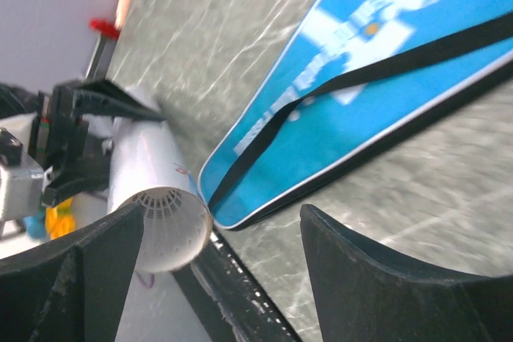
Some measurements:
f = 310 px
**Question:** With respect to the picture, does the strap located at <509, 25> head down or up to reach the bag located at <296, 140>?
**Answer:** Down.

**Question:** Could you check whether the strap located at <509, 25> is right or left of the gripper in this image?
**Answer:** Right.

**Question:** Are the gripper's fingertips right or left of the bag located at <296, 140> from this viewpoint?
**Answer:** Left.

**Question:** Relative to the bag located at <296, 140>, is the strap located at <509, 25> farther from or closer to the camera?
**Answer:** Closer.

